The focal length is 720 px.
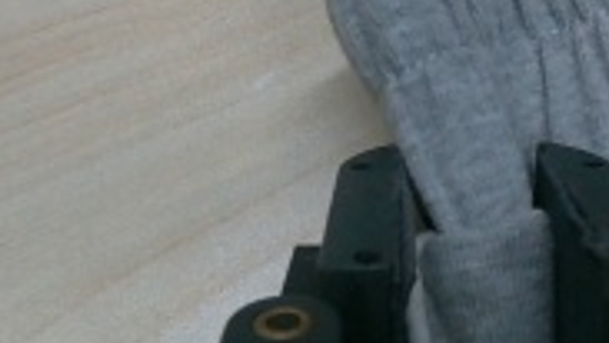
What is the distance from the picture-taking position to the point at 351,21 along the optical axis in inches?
4.37

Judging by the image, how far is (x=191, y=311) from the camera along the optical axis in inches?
4.67

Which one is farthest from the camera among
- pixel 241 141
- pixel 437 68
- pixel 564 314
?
pixel 241 141

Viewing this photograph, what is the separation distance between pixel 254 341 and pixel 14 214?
0.241 ft

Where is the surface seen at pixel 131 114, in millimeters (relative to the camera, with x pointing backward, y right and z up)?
(-132, -30, 10)

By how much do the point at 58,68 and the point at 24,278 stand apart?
0.124ft

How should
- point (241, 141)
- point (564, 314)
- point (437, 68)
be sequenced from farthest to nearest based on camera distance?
point (241, 141), point (437, 68), point (564, 314)

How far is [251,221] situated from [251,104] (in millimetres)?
21

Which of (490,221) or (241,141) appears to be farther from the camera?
(241,141)

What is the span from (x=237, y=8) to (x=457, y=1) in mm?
44

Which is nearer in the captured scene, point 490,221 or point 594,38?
point 490,221

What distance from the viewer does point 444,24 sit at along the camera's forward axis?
110mm

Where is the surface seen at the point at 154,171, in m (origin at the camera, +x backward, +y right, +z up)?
(-0.128, -0.025, 0.000)

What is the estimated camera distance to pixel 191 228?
123 millimetres

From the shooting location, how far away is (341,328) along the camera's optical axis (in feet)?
0.230

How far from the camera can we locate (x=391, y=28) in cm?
10.7

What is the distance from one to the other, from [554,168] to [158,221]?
6.6 centimetres

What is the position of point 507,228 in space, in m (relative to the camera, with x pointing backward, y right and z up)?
(-0.089, 0.026, -0.007)

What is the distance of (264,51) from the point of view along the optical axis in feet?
0.437

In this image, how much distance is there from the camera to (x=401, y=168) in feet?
0.316

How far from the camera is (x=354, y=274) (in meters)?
0.075
